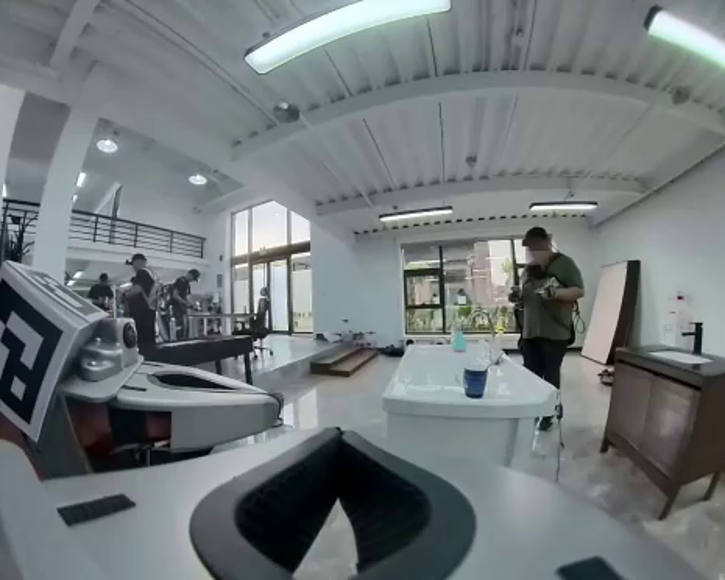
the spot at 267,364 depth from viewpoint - 303.3 centimetres
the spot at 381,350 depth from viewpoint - 518.2 centimetres
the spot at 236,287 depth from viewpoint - 700.1 centimetres
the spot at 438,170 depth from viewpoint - 295.3 centimetres
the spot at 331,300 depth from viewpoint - 571.8 centimetres
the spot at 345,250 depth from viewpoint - 571.2 centimetres
